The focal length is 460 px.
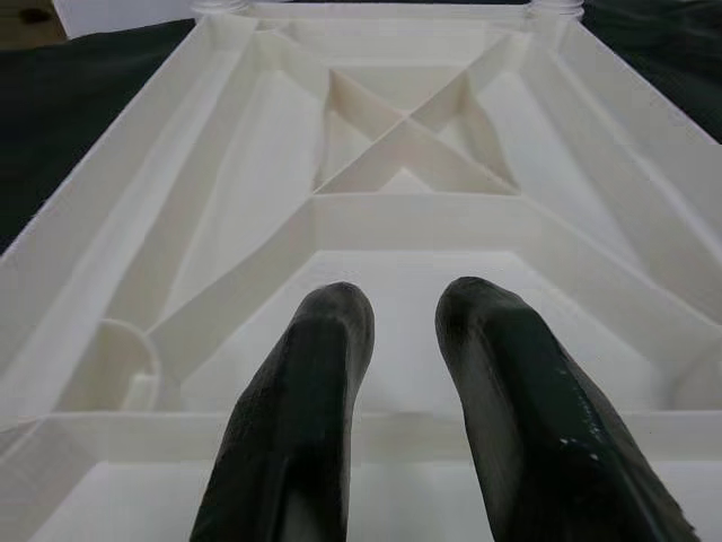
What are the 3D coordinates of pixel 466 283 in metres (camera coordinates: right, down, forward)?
(0.020, 0.003, 0.091)

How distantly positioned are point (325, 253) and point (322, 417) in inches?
4.77

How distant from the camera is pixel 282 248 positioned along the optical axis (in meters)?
0.17

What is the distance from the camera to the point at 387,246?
17.9cm

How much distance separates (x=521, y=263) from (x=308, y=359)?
5.16 inches

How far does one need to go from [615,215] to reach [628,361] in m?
0.08

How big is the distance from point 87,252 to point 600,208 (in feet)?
0.69

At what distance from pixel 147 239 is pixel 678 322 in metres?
0.18

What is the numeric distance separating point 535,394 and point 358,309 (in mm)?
36

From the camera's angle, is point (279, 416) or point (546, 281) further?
point (546, 281)

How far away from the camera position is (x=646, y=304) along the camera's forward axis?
148mm

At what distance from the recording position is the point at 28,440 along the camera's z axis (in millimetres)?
113

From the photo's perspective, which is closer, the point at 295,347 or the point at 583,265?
the point at 295,347

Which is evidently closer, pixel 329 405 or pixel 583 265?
pixel 329 405

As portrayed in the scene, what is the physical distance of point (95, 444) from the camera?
11.9 cm

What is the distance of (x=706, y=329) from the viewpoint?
0.452ft

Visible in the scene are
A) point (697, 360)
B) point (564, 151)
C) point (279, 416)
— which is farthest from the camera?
point (564, 151)

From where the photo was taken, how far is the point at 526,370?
0.06 m

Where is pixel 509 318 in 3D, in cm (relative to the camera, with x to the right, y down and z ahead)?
(2.3, 0.8, 7.3)

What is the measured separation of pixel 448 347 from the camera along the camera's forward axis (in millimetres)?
92

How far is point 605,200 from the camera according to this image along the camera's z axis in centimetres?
20.9

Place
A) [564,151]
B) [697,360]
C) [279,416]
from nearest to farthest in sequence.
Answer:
[279,416] → [697,360] → [564,151]

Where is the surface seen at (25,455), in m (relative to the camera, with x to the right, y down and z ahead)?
(-0.083, 0.046, 0.112)
